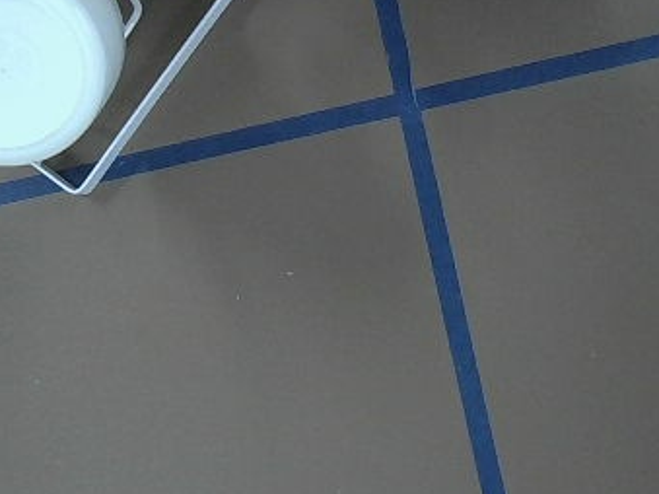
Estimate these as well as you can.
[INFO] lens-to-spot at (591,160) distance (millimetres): 404
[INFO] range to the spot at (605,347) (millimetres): 406
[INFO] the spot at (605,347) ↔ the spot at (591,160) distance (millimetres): 82
